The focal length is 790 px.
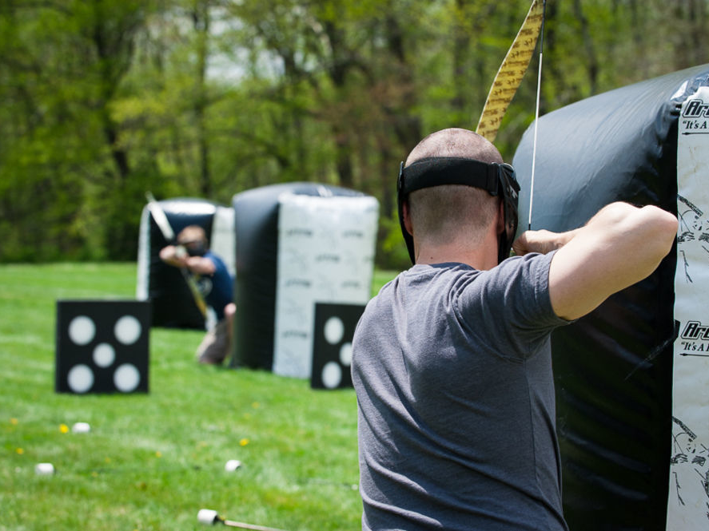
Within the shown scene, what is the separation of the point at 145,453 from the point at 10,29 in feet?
109

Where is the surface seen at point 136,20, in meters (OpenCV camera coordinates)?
(-9.96, -11.20, 36.11)

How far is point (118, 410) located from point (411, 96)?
775 inches

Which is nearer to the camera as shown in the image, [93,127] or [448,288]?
[448,288]

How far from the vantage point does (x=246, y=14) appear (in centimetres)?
2728

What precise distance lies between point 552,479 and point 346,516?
2793 millimetres

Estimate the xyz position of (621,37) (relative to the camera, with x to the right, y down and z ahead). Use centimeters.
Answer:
(644, -552, 1883)

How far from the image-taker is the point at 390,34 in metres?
24.8

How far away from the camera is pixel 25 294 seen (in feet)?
59.1

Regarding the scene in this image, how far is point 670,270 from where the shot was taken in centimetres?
270

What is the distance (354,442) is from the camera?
624 cm

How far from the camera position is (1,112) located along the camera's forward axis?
127ft

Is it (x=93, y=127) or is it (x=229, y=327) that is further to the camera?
(x=93, y=127)

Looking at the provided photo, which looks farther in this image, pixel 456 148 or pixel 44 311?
pixel 44 311

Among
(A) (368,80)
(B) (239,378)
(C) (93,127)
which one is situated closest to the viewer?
(B) (239,378)

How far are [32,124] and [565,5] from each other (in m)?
26.9

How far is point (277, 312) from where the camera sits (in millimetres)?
9195

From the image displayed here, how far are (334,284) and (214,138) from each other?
80.7 ft

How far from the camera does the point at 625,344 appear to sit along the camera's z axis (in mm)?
2797

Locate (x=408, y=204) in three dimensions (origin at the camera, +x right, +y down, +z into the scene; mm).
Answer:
(147, -167, 2124)

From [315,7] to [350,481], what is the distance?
24226mm

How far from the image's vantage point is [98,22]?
35.4m

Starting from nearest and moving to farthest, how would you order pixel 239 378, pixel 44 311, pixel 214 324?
pixel 239 378, pixel 214 324, pixel 44 311
